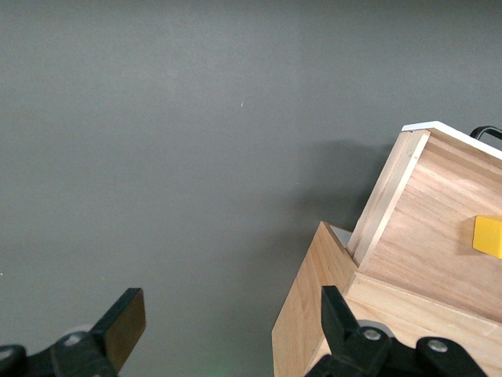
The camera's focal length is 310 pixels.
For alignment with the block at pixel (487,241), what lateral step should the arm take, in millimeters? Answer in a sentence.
Seen from the wrist camera, the block at pixel (487,241) is offset from the fingertips by 335mm to the right.
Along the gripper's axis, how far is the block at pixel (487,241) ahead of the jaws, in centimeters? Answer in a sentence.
The gripper's remaining advance to be level with the block at pixel (487,241) is 25.3cm.
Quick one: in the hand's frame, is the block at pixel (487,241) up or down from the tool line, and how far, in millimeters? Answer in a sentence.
The up/down move of the end effector in its own frame that lines it up with the block at pixel (487,241) is 29mm down.
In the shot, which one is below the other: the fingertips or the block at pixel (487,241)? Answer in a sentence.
In the shot, the fingertips are below the block at pixel (487,241).
